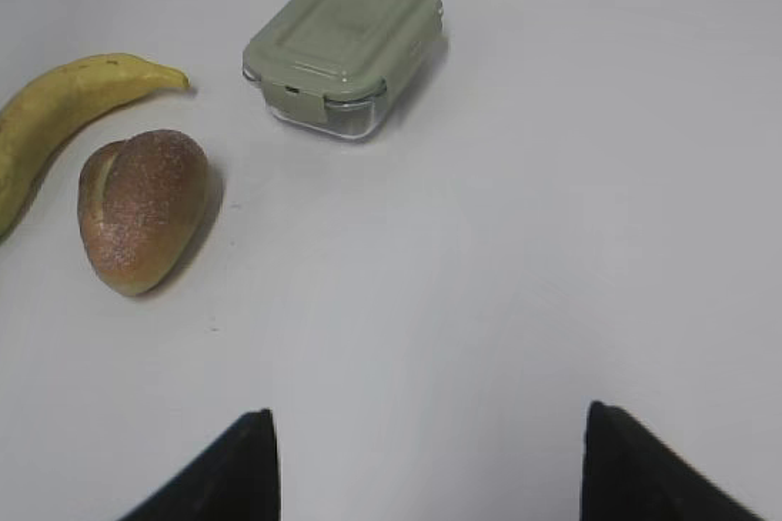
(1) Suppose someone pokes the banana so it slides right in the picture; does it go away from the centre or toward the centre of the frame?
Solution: Toward the centre.
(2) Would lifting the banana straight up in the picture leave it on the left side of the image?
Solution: Yes.
